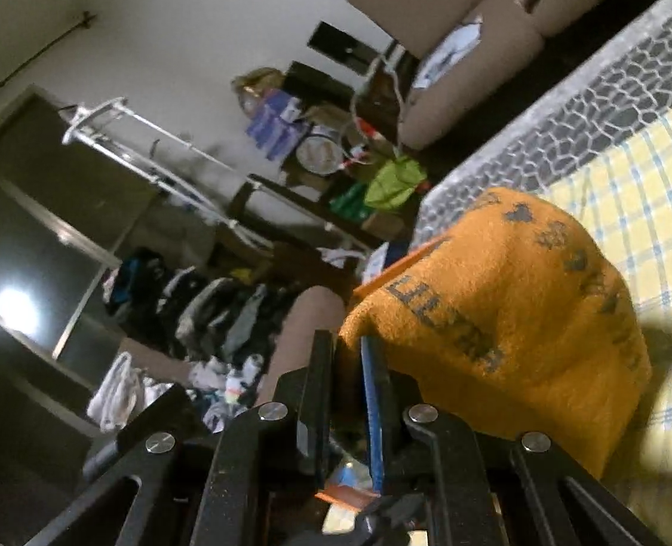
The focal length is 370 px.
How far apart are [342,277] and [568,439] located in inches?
41.72

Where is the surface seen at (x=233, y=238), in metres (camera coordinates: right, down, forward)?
(-0.387, -0.128, 1.346)

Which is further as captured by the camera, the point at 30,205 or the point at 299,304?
the point at 30,205

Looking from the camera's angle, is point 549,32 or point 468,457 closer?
point 468,457

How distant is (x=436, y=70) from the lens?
41.49 inches

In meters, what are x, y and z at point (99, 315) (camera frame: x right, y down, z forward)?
(-1.119, 0.220, 1.480)

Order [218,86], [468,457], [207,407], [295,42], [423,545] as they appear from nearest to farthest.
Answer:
[468,457] → [423,545] → [207,407] → [295,42] → [218,86]

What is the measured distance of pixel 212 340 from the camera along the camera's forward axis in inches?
44.61

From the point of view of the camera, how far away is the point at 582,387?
0.377 feet

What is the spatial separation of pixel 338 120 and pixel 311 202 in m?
0.56

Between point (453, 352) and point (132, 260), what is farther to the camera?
point (132, 260)

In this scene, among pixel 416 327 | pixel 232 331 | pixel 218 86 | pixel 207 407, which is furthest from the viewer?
pixel 218 86

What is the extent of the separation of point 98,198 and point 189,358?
3.389 ft

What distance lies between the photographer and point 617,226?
0.28m

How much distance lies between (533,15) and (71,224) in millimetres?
2076

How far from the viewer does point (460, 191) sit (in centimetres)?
61.1

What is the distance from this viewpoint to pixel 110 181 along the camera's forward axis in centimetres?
168.7

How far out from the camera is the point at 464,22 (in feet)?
3.58

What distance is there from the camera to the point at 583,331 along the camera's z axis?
0.12m

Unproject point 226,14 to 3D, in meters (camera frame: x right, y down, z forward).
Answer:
(-0.640, -1.450, 1.640)

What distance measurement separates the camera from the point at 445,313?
0.372ft

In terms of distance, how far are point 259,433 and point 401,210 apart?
1572 millimetres

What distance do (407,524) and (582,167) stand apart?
16.23 inches
